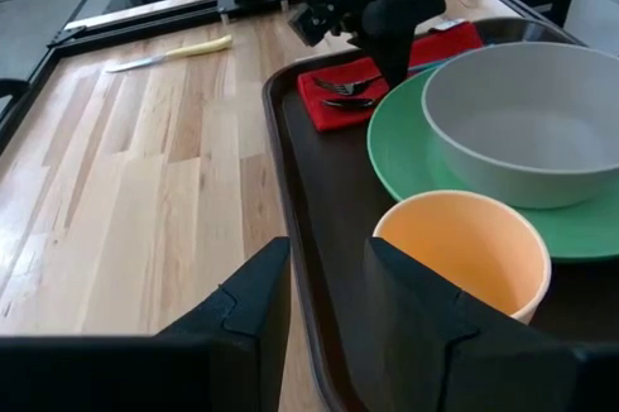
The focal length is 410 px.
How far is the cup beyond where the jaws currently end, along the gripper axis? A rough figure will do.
127mm in the pointing direction.
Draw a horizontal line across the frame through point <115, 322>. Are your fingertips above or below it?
In the frame, the fingertips are above point <115, 322>.
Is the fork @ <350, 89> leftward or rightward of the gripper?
Right, judging by the image.
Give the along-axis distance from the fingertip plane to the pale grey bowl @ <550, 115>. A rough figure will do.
Roughly 278mm ahead of the tips.
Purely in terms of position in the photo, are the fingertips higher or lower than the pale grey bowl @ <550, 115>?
In the photo, the fingertips appear lower than the pale grey bowl @ <550, 115>.
